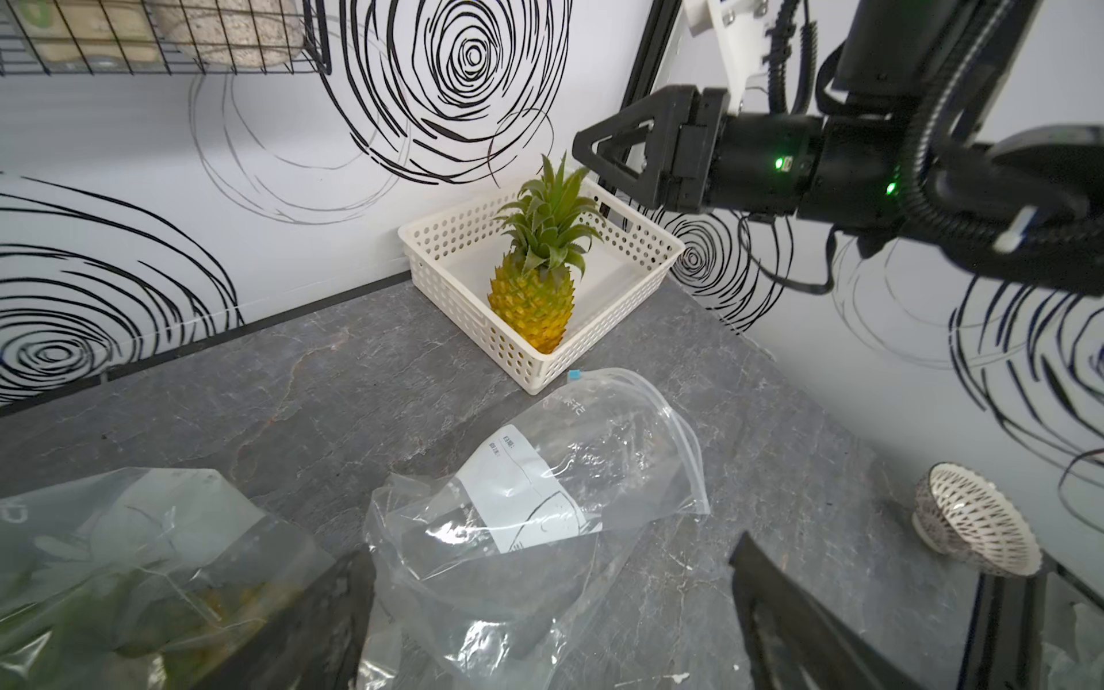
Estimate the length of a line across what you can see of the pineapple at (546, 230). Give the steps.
Physical span: about 15.7 cm
Endpoints: (510, 325), (568, 176)
Span in pixels = sqrt((568 - 510)^2 + (325 - 176)^2) = 160 px
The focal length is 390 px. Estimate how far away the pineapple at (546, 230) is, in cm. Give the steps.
Depth = focal length * physical span / span in pixels = 390 * 15.7 / 160 = 38.3 cm
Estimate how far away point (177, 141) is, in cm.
33.1
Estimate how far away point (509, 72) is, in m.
0.489
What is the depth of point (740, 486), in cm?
45.2
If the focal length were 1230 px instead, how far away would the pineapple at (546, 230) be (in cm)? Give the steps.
Depth = focal length * physical span / span in pixels = 1230 * 15.7 / 160 = 120.7 cm
